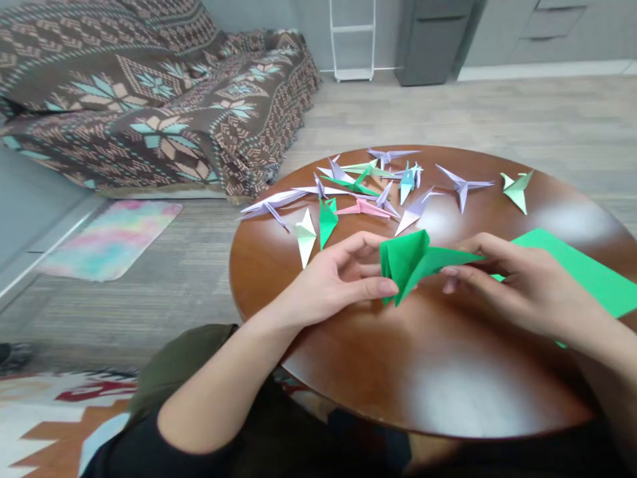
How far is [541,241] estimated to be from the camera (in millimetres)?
259

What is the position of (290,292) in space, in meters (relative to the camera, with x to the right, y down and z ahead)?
(-0.024, 0.062, 0.188)

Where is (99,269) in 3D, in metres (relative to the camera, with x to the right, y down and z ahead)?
(-1.115, 0.214, 1.275)

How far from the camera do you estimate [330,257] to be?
0.185m

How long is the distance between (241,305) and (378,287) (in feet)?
0.708

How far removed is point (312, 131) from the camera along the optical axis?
1819 millimetres

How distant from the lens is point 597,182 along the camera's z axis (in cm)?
117.4

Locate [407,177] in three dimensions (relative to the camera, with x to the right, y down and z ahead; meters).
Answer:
(0.153, -0.141, 0.341)

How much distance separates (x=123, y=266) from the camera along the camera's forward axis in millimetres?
1257

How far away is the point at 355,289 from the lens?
0.501ft

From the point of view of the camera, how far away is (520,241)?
273 mm

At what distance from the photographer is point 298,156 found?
5.469 ft

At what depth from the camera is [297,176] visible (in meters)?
0.439
